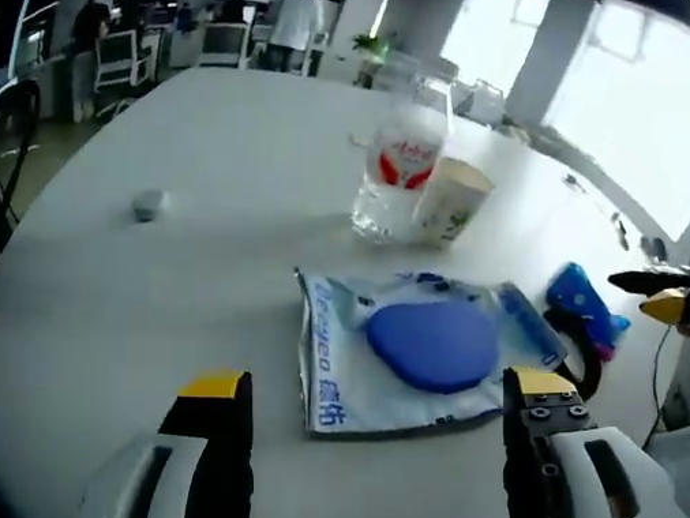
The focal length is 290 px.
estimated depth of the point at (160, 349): 14.6 cm
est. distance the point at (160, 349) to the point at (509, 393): 18.6 cm
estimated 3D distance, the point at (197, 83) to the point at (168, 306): 66.0 cm
